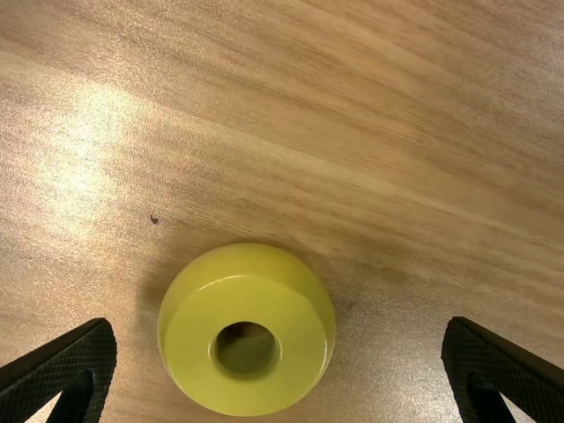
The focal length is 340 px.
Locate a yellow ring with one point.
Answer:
(204,344)

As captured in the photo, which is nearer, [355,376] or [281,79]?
[281,79]

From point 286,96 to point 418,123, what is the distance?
0.037 m

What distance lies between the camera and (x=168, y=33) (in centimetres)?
8.7

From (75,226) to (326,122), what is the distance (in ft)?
0.257

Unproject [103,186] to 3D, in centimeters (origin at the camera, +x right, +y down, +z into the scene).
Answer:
(-4.9, -0.8, 9.7)

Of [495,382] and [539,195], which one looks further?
[539,195]

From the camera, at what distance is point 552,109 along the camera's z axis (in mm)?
95

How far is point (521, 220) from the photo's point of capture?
0.339 feet

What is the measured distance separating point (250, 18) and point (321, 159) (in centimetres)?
4.1

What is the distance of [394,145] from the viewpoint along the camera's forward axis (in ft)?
0.316

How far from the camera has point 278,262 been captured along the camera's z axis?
0.090 meters

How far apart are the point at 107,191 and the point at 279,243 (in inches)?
2.04

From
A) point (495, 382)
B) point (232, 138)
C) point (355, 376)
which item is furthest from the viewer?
point (355, 376)

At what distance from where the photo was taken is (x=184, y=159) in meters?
0.096

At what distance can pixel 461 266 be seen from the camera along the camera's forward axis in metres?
0.107

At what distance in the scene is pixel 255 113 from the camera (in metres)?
0.093

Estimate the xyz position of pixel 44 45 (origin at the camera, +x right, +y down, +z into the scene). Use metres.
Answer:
(-0.060, -0.043, 0.087)
